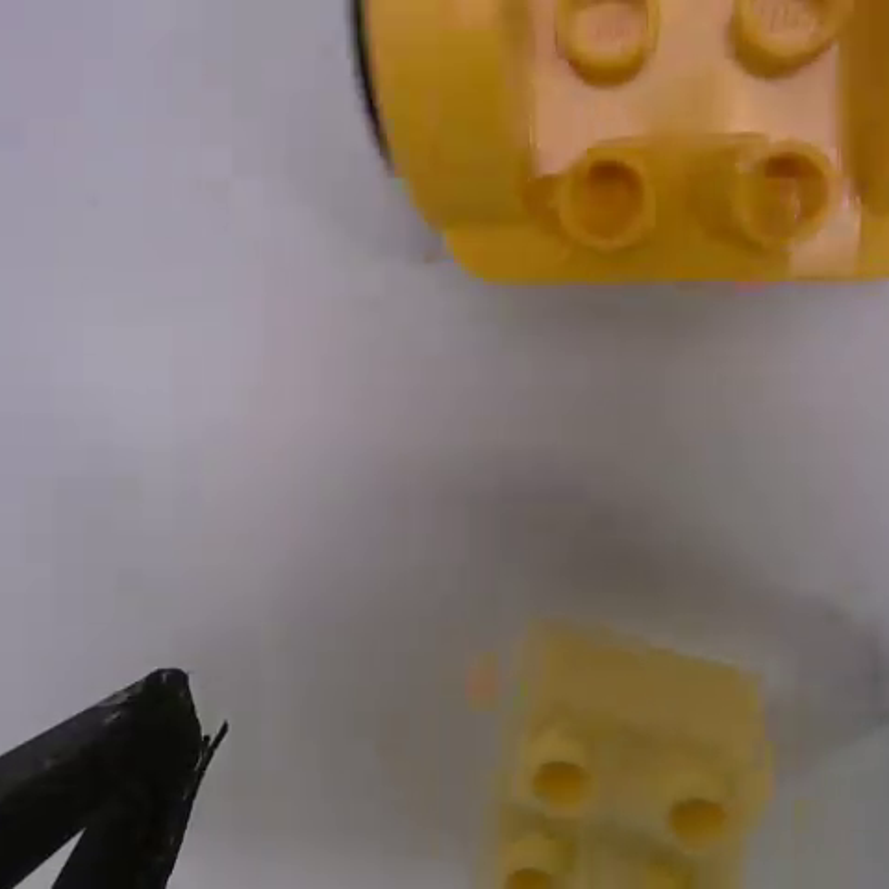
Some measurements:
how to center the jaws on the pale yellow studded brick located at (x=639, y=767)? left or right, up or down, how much Before approaching the pale yellow studded brick located at (x=639, y=767), the arm must first move 0.011 m to the right and 0.001 m down.
